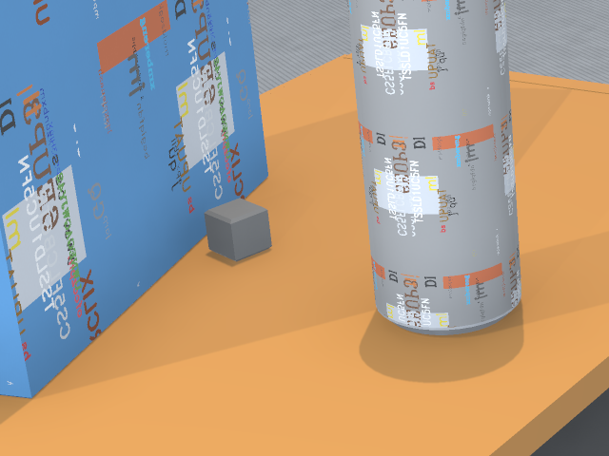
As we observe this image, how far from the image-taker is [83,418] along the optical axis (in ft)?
1.865

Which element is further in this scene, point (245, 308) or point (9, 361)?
point (245, 308)

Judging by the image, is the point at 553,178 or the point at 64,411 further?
the point at 553,178

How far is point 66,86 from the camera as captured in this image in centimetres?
59.3

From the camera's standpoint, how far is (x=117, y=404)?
1.888 ft

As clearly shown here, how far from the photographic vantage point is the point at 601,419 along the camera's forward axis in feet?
2.527

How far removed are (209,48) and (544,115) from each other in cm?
18.4

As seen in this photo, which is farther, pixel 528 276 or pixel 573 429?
pixel 573 429

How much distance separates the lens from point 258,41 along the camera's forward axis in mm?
4385

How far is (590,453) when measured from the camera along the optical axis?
2.441 ft

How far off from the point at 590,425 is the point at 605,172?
0.396 feet

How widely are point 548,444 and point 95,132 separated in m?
0.267

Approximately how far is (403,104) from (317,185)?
7.27 inches

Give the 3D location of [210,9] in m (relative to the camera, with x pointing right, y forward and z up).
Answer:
(-0.038, 0.695, 0.089)

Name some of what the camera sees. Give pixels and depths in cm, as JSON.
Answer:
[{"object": "block", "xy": [238, 229], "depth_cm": 67.1}]

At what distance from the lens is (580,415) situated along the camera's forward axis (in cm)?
77.5

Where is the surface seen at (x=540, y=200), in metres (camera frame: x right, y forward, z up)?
(0.098, 0.702, 0.011)

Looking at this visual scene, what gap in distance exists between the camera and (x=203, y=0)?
0.688 m
